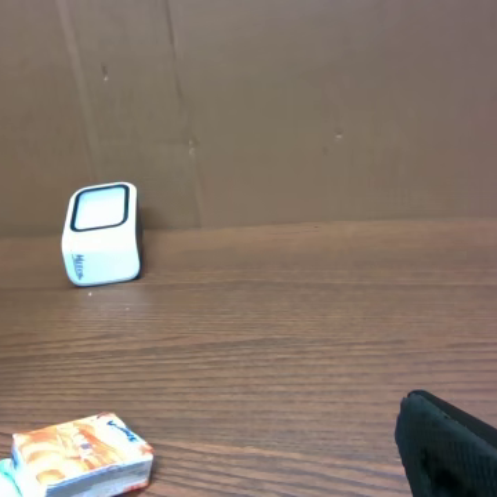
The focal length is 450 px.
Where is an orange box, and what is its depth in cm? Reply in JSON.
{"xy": [83, 457], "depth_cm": 26.4}
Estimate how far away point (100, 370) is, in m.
0.396
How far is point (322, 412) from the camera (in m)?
0.317
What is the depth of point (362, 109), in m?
0.531
